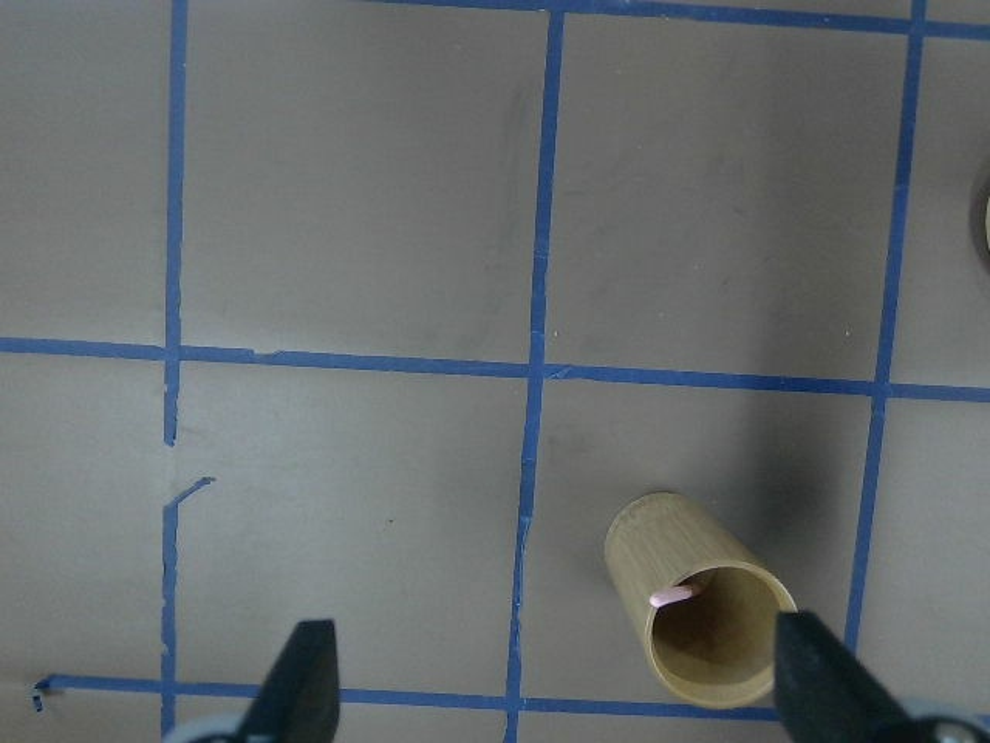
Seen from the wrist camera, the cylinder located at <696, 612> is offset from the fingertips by 11.9 cm right.
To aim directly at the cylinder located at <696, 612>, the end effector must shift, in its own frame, down.
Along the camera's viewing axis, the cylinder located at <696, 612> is 47.6 cm out.
